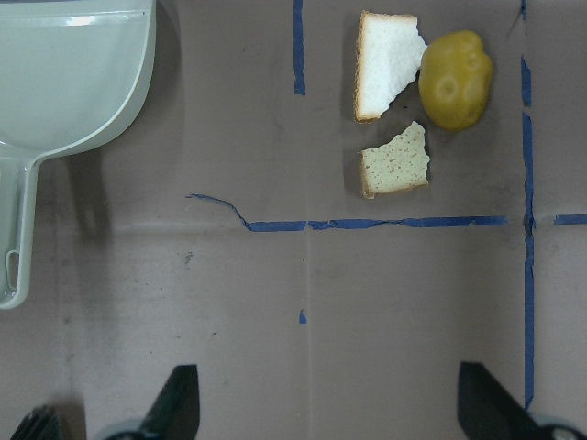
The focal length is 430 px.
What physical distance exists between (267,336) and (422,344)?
16.2cm

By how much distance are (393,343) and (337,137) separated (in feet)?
0.727

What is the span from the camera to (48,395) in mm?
438

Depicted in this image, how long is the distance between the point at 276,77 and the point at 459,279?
11.12 inches

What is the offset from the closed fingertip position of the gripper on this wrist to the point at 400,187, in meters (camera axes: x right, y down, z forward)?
(0.092, -0.090, 0.263)

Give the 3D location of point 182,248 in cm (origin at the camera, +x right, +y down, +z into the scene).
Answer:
(-11.7, 3.0, 43.9)

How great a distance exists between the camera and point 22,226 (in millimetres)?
353

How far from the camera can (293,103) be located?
1.438ft

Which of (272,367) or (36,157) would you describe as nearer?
(36,157)

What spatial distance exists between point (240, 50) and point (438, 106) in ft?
0.672

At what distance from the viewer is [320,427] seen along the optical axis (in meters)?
0.446

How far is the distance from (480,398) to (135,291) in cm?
38.1

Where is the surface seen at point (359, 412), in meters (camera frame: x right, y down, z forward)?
(0.068, 0.202, 0.447)

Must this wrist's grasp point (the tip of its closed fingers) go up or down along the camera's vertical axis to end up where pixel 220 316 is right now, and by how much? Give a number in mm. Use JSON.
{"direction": "down", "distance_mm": 42}

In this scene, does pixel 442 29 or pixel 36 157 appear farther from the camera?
pixel 442 29

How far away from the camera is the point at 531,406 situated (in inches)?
17.76

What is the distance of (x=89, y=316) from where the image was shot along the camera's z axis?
1.436ft

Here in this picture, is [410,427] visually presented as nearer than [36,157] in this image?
No

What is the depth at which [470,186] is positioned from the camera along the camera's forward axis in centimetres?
44.5

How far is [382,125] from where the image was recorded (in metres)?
0.441

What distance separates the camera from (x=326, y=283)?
0.443m

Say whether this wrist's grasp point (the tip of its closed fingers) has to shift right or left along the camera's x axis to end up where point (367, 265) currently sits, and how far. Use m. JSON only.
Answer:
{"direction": "right", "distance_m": 0.063}

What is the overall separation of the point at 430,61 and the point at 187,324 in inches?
13.88

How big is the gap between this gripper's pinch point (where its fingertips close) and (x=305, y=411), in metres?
0.319

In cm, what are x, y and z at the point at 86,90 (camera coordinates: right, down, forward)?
(-21.1, -13.1, 43.0)
